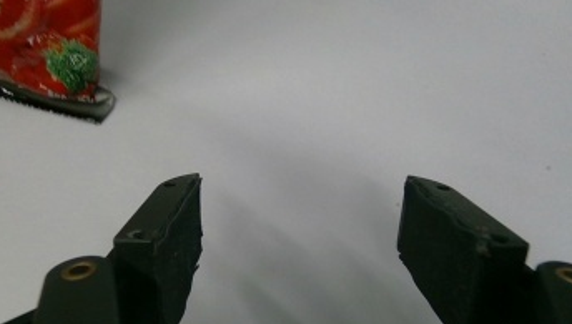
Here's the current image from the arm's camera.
| the spot at <345, 263> observed depth (cm) | 12 |
| the spot at <529, 9> range from camera (cm) | 20 |
| the spot at <345, 263> distance from the spot at <441, 311> (cm) | 5 |
| the spot at <355, 152> distance from lens (cm) | 15 |
| deeper of the spot at <378, 270> and the spot at <527, 35> | spot at <527, 35> |
| the spot at <441, 311> depth from viewpoint (cm) | 8 |
| camera depth of the spot at <220, 85> (cm) | 17 |
